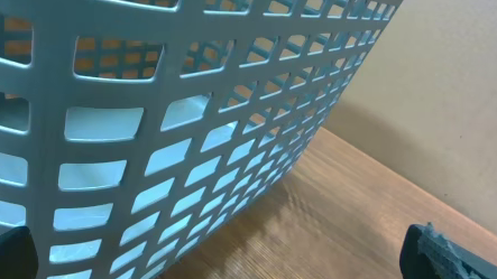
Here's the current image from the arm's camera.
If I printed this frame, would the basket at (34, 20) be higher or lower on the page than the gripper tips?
higher

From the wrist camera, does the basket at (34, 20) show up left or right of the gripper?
left

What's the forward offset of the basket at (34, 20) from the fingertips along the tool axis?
about 14 mm

